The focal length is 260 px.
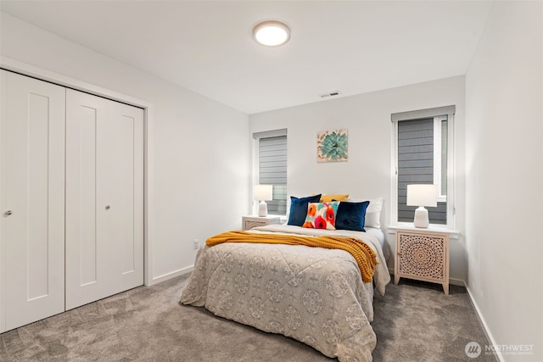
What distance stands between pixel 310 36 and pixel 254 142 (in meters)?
2.67

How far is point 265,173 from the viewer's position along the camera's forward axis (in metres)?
4.79

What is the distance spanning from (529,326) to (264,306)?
1.56 metres

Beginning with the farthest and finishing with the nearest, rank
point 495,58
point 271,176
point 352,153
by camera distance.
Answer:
point 271,176 → point 352,153 → point 495,58

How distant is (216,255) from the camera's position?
93.7 inches

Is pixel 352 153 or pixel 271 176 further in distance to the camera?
pixel 271 176

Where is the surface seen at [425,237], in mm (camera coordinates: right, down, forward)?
(1724, 636, 2930)

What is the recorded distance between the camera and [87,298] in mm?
2588

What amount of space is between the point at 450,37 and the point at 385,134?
1.40m

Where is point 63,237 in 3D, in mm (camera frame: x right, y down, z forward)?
(-1934, 528, 2430)

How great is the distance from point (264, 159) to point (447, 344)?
360cm

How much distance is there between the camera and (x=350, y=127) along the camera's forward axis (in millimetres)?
3854

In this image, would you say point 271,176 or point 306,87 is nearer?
point 306,87

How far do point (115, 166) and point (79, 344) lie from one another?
1668 millimetres

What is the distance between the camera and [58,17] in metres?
2.12

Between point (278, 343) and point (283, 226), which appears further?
point (283, 226)

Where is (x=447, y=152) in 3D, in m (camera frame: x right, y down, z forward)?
(2.20, -0.36, 3.26)

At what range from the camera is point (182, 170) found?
3543 mm

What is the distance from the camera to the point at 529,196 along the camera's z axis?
4.11ft

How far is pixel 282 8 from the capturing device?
6.50 feet

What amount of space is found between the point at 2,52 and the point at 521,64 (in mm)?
3504

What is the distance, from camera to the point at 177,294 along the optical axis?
280cm

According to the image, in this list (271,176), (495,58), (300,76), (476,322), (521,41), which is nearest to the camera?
(521,41)
